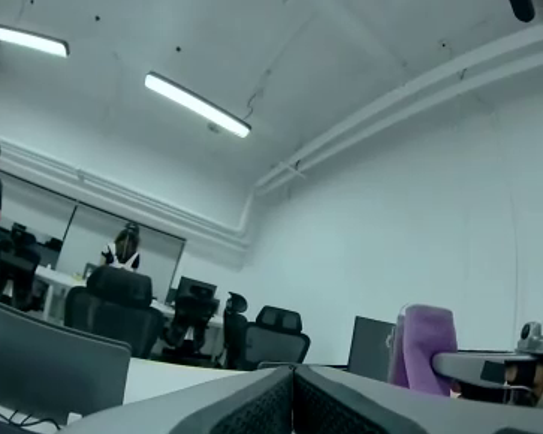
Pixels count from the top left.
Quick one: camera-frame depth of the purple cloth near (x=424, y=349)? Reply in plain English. The range from the camera to the purple cloth near (x=424, y=349) is 7.1 inches.
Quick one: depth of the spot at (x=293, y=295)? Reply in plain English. The range from the camera to the spot at (x=293, y=295) is 91.4 inches.
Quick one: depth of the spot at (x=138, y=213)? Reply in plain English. The range from the camera to the spot at (x=138, y=213) is 124.1 inches.
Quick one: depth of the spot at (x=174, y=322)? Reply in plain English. The range from the camera to the spot at (x=174, y=322) is 95.9 inches.
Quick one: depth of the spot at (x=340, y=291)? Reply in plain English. The range from the camera to the spot at (x=340, y=291) is 71.2 inches.
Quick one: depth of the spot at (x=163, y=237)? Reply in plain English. The range from the camera to the spot at (x=163, y=237) is 135.8 inches.
